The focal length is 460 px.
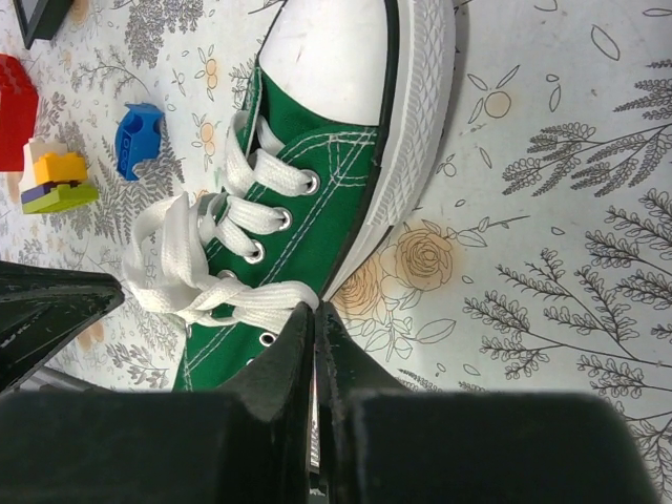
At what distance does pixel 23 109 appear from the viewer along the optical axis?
43.4 cm

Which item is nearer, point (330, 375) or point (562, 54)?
point (330, 375)

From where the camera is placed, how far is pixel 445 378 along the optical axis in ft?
0.63

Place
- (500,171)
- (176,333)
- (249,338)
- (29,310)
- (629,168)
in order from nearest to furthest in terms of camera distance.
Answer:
(629,168) → (500,171) → (249,338) → (29,310) → (176,333)

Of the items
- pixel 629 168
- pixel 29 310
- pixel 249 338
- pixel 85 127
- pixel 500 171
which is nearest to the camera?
pixel 629 168

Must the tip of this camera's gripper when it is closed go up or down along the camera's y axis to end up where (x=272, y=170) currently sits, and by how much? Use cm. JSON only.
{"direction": "up", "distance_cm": 4.8}

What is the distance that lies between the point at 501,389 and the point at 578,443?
15.8cm

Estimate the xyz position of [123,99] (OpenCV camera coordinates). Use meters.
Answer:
(-0.158, -0.113, 0.330)

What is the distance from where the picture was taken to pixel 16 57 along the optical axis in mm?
457

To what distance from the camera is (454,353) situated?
188 mm

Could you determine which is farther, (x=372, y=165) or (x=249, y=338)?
(x=249, y=338)

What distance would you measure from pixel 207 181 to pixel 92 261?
7.92 inches

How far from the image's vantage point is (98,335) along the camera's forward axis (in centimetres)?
42.5

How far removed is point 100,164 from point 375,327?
0.29 meters

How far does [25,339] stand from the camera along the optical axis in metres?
0.24

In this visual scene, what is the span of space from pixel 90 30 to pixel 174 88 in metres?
0.13

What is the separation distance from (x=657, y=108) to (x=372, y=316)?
5.13 inches

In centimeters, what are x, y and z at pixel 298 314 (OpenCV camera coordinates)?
(-1.1, 1.8, 12.9)

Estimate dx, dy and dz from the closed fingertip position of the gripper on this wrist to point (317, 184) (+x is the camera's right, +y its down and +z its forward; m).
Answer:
(0.000, -0.044, 0.014)

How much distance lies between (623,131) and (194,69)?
0.744 feet

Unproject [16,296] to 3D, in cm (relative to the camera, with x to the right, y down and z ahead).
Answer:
(-16.0, 2.2, 21.9)

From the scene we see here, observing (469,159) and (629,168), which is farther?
(469,159)

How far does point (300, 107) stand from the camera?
0.16m

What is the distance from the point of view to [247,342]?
0.624ft

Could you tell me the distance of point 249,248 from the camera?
17.3 centimetres

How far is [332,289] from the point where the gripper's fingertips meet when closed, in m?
0.05

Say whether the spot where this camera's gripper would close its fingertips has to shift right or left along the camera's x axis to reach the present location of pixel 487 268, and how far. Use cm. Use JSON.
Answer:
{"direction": "right", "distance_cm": 6.4}
